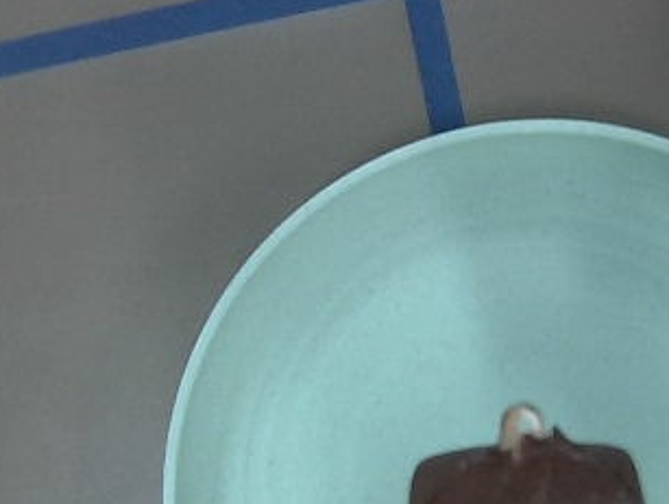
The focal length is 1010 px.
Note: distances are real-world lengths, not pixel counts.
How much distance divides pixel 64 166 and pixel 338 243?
8.6cm

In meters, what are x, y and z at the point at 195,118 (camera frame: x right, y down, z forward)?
(-0.039, -0.037, 0.298)

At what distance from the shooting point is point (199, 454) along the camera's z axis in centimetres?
27.6

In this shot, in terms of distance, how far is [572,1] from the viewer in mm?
283

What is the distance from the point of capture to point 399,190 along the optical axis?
0.270 metres

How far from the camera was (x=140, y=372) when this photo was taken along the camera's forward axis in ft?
0.979

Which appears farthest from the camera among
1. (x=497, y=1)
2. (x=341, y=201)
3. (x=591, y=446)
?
(x=497, y=1)

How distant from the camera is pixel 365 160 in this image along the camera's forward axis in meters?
0.291

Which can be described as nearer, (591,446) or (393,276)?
(591,446)

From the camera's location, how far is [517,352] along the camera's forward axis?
27.9 cm

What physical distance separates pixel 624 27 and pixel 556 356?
0.094 m

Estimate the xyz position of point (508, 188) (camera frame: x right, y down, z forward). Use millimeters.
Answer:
(47, -17, 273)

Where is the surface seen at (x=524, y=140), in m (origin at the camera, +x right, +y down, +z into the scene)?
(0.049, -0.029, 0.260)

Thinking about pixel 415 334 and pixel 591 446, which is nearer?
pixel 591 446

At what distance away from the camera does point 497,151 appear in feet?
0.864

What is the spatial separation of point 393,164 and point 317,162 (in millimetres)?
36

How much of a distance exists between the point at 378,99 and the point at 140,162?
0.071 meters

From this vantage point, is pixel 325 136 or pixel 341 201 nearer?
pixel 341 201

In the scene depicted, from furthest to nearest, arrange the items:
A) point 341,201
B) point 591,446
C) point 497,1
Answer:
point 497,1
point 341,201
point 591,446

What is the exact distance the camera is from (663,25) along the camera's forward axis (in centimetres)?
27.9

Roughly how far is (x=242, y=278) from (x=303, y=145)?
4.8 cm

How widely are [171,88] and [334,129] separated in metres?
0.048

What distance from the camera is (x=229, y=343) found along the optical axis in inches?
10.78
